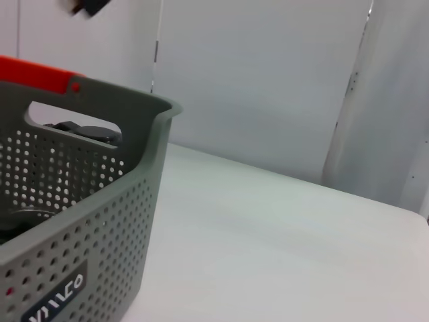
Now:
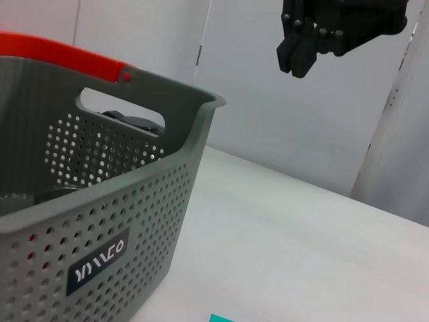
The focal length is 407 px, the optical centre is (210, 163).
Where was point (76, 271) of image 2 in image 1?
[30, 318]
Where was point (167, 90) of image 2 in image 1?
[120, 99]
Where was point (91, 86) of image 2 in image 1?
[39, 100]
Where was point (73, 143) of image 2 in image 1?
[26, 161]
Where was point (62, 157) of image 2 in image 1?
[16, 177]
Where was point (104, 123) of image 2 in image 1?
[56, 137]
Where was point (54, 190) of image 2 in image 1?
[10, 214]
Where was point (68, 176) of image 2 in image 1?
[24, 196]
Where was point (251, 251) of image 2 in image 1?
[224, 254]
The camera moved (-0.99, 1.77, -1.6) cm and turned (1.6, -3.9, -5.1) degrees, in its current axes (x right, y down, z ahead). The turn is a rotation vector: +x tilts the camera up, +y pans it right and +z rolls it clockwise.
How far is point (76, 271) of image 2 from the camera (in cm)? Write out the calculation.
Same point in image 1: (30, 318)
Lens distortion: small
Without the rotation = (30, 318) rotated by (-1.6, 3.9, 5.1) degrees = (47, 311)
Shift in y = 311 - 271 = 40 px
Pixels from centre = 311 - 163 = 148 px
Depth = (focal length * move down - pixels from centre * move ahead) / shift = (407 * 1.77 - 148 * (-1.6)) / 40 = (720.39 - (-236.8)) / 40 = 957.19 / 40 = 23.9 cm
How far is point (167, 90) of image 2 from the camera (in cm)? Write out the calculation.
Same point in image 1: (120, 99)
Lens distortion: small
Without the rotation = (120, 99) rotated by (-1.6, 3.9, 5.1) degrees = (154, 105)
Shift in y = 105 - 90 = 15 px
Pixels from centre = 105 - 163 = -58 px
Depth = (focal length * move down - pixels from centre * move ahead) / shift = (407 * 1.77 - (-58) * (-1.6)) / 15 = (720.39 - 92.8) / 15 = 627.59 / 15 = 41.8 cm
